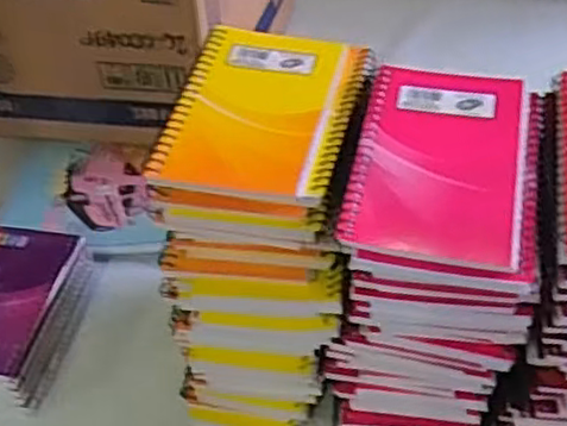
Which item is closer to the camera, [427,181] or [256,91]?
[427,181]

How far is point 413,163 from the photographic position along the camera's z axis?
0.396m

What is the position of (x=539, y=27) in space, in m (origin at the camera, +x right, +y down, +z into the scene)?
(0.287, -0.208, 0.888)

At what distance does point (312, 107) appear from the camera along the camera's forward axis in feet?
1.414

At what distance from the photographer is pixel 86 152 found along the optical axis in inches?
30.62

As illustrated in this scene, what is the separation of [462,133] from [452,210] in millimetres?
55

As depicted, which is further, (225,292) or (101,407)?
(101,407)

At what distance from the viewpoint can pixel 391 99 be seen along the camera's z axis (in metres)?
0.430

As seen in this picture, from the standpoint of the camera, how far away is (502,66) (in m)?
0.836

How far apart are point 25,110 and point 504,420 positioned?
51.7cm

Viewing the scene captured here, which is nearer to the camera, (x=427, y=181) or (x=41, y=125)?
(x=427, y=181)

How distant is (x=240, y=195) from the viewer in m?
0.397

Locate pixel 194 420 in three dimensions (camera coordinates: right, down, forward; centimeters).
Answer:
(-6.5, 15.2, 58.0)

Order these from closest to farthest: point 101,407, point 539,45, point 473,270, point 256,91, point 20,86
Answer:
point 473,270
point 256,91
point 101,407
point 20,86
point 539,45

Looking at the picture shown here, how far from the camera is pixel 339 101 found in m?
0.441

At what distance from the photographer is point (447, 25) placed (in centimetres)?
92.0

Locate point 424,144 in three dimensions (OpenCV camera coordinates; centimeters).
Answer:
(7.3, -3.5, 40.6)

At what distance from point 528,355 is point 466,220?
0.115 metres

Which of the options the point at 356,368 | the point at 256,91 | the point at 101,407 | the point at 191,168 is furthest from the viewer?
the point at 101,407

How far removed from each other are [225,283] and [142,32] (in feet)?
1.014

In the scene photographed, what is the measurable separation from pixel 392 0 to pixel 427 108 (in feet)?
1.966

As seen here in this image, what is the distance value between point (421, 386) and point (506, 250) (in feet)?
0.529

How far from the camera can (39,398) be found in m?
0.602
